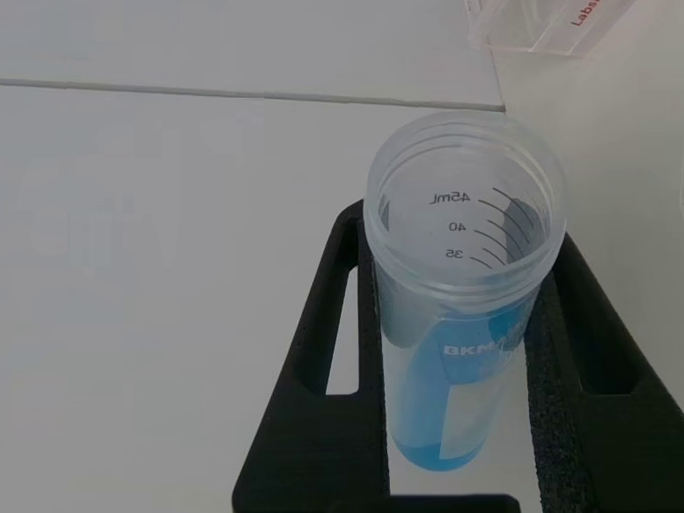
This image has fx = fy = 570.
Need the camera-distance difference: the spot at x=202, y=442 minus the spot at x=434, y=160.
[A] 19.7 cm [B] 83.4 cm [C] 40.6 cm
Answer: A
Kindly provide the distance between the spot at x=235, y=375 and the spot at x=434, y=160.
[A] 47.9 cm [B] 24.2 cm
Answer: B
Find the distance between the spot at x=391, y=50 and the camera.
[A] 25.9 cm [B] 15.9 cm [C] 42.2 cm
Answer: C
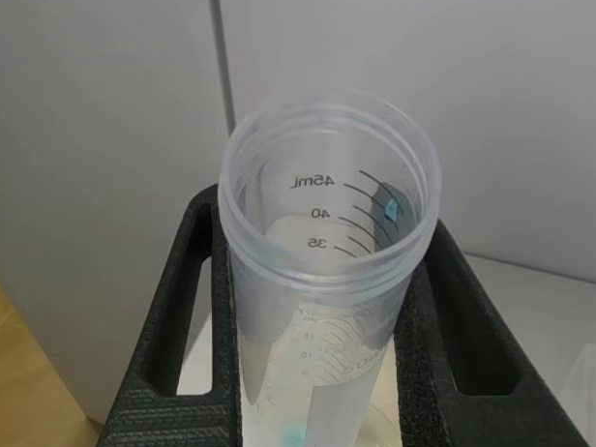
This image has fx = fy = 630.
Kindly provide the distance between the spot at x=458, y=427 and the spot at x=279, y=75.
[A] 31.4 cm [B] 58.6 cm
Answer: A
Find the distance between the spot at x=279, y=75 and the camera.
[A] 14.3 cm [B] 8.9 cm [C] 22.9 cm [D] 36.7 cm
Answer: D
